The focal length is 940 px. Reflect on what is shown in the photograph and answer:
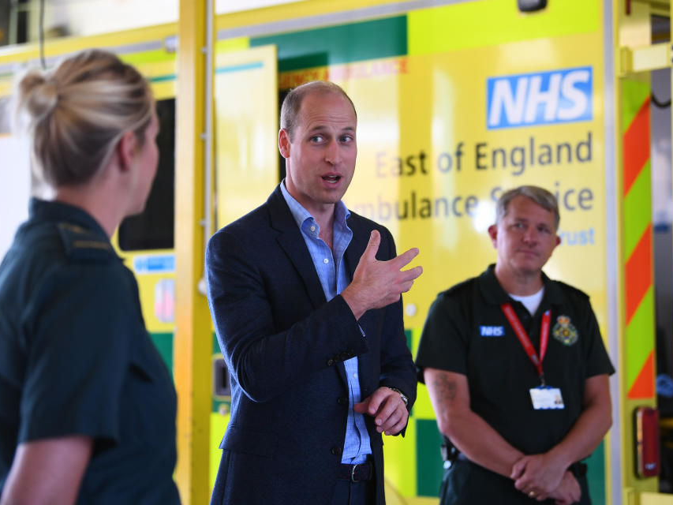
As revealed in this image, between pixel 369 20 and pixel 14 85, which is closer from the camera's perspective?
pixel 14 85

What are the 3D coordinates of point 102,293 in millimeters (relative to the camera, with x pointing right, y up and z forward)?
(-327, -57, 1312)

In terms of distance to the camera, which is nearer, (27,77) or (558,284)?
(27,77)

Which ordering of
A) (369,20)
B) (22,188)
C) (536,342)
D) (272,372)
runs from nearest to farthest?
(272,372), (536,342), (369,20), (22,188)

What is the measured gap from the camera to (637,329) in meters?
3.00

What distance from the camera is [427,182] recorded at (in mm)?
3288

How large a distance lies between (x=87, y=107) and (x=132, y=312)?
1.04 ft

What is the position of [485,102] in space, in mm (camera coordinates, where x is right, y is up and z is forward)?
(507, 508, 3190)

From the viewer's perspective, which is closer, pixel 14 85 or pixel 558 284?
pixel 14 85

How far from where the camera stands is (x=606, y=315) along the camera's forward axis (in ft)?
9.70

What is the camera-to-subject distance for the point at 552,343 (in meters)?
2.88

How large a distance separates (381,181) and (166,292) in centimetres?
106

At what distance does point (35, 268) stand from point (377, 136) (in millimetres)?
2202

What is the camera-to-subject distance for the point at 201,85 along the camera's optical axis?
144 inches

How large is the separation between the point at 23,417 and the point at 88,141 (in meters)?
0.42

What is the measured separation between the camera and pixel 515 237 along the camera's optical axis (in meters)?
2.92

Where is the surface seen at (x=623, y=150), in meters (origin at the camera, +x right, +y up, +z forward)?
(0.90, 0.32, 2.96)

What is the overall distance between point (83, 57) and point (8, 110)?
0.16 metres

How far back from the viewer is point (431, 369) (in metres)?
2.88

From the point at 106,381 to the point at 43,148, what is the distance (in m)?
0.37

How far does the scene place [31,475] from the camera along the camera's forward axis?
1239mm

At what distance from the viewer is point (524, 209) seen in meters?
2.91

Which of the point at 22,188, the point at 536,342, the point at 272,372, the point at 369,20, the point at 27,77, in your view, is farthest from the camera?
the point at 22,188
